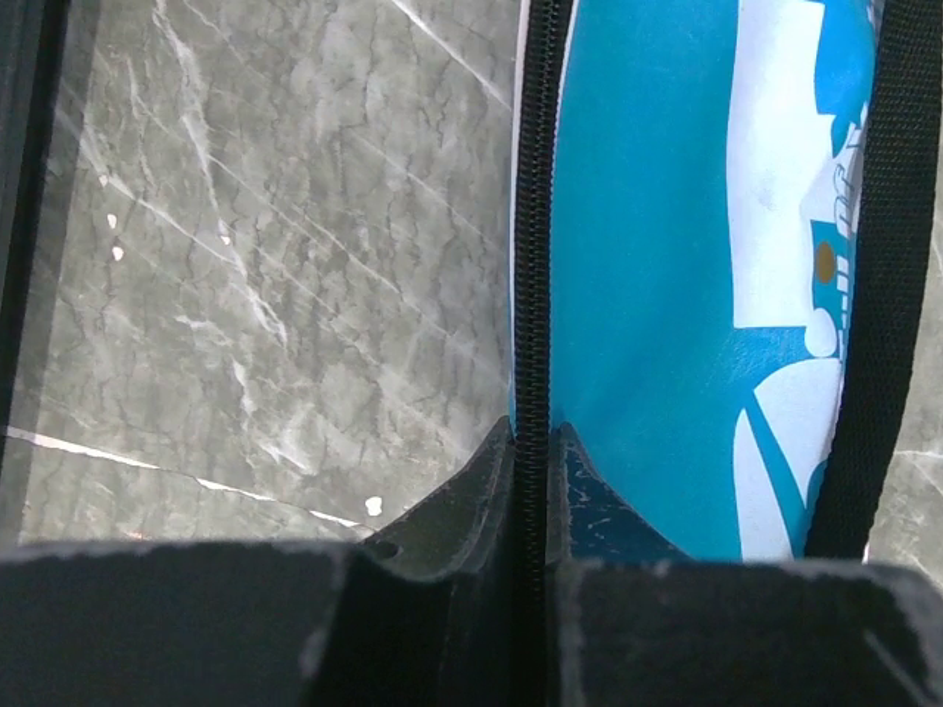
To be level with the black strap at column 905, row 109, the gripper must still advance 12.3cm.
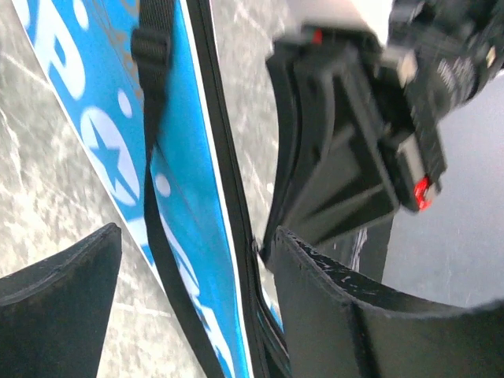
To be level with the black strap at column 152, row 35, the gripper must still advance 8.0cm.
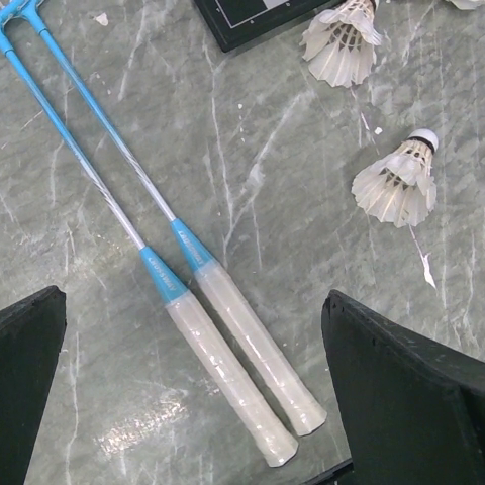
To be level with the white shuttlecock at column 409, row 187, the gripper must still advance 18.4cm.
